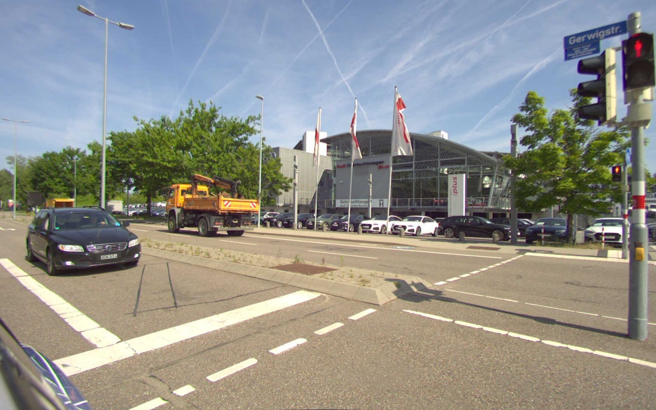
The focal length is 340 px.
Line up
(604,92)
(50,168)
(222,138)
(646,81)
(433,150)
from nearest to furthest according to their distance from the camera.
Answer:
(646,81)
(604,92)
(222,138)
(433,150)
(50,168)

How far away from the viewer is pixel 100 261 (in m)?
7.96

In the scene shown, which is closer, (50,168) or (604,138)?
(604,138)

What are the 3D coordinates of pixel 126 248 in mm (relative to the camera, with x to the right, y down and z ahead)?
(-4777, 1045, 8275)

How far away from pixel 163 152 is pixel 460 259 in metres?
29.7

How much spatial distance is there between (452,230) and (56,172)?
7631cm

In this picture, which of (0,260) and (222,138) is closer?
(0,260)

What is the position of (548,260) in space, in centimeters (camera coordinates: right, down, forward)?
(733, 179, 1109)

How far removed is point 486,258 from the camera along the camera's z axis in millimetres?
11350

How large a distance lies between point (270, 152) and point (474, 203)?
2055cm

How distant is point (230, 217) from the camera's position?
18.5 meters

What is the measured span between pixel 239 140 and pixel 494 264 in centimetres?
3309

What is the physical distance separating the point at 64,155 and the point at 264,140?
63.8m

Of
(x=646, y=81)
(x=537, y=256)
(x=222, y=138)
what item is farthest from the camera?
(x=222, y=138)

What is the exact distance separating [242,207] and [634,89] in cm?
1593

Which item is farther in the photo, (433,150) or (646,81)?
(433,150)

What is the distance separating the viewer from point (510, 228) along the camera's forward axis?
17198 mm

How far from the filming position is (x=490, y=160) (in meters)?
34.1

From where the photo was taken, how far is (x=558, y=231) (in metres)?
16.6

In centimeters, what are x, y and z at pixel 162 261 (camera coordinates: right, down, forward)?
(-443, 155, 941)

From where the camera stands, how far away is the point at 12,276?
764cm

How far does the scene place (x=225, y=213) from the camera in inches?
725

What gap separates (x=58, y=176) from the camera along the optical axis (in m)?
68.0
